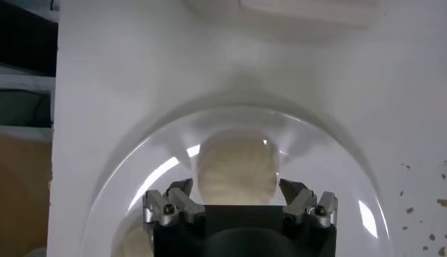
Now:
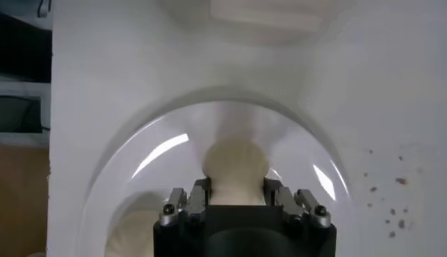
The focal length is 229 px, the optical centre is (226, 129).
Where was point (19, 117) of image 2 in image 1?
[31, 112]
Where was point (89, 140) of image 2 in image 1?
[91, 147]
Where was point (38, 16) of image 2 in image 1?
[51, 9]
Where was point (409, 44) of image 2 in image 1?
out of view
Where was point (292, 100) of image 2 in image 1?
[318, 106]
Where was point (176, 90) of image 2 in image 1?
[187, 93]
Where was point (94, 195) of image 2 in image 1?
[96, 208]
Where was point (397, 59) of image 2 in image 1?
out of view
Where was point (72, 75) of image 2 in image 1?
[74, 74]
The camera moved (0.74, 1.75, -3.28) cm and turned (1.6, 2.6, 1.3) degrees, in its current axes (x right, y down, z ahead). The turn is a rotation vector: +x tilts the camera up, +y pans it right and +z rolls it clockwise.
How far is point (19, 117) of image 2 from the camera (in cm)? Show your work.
Same point in image 1: (31, 112)
Lens distortion: small
With the camera's turn undone = (31, 112) rotated by (-1.6, -2.6, -1.3) degrees = (12, 123)
Disparity in x = 12 − 19 = -7 px, too small to triangulate
Estimated depth ≈ 75.5 cm
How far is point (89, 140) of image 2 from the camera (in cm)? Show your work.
Same point in image 1: (91, 147)
Lens distortion: small
With the camera's turn undone = (91, 147) rotated by (-1.6, -2.6, -1.3) degrees = (77, 157)
Disparity in y = 157 − 140 = 17 px
Pixels from centre = 157 − 129 = 28 px
Depth = (focal length × move down − pixels from centre × move ahead) / disparity = (229 × 1.75 − 28 × (-3.28)) / 17 = (400.75 − (-91.84)) / 17 = 492.59 / 17 = 29.0 cm
